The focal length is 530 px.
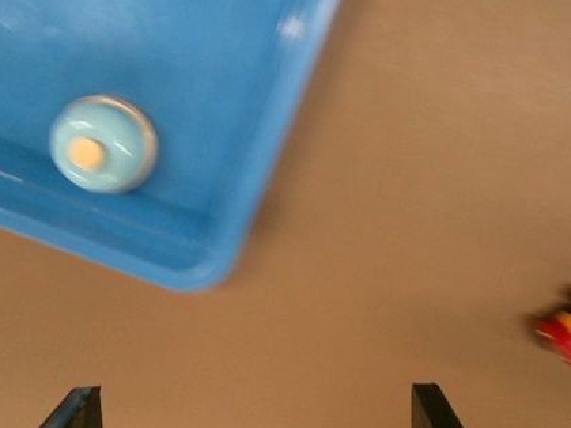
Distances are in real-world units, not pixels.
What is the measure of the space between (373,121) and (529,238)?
0.145 metres

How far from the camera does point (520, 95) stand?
0.352 meters

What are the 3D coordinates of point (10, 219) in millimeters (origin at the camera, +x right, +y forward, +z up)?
(-186, 356, -4)

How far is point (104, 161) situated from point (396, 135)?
19.5cm

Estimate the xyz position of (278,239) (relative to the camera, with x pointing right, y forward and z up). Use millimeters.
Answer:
(-5, 388, -19)

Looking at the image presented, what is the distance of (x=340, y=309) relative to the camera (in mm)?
402

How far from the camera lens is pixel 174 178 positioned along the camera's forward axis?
374mm

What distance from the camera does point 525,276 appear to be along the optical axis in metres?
0.390

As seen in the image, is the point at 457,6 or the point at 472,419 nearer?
the point at 457,6

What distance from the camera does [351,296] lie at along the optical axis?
1.309ft

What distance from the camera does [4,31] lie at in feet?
1.145

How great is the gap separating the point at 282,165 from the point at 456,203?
0.127 metres

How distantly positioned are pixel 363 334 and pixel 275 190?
0.133 metres

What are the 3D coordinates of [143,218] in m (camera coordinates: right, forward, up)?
(-0.102, 0.381, -0.003)

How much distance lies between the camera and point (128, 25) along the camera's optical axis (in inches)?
13.54

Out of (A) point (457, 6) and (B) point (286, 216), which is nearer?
(A) point (457, 6)

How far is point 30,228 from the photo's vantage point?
358 millimetres

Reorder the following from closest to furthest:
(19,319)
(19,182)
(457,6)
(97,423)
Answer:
(97,423) < (457,6) < (19,182) < (19,319)

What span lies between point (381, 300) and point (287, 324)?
0.074 metres

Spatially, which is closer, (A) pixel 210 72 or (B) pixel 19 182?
(A) pixel 210 72

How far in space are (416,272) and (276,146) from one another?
0.479 feet

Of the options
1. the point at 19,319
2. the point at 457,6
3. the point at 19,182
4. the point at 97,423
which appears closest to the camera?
the point at 97,423

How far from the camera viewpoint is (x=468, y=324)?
0.402 meters
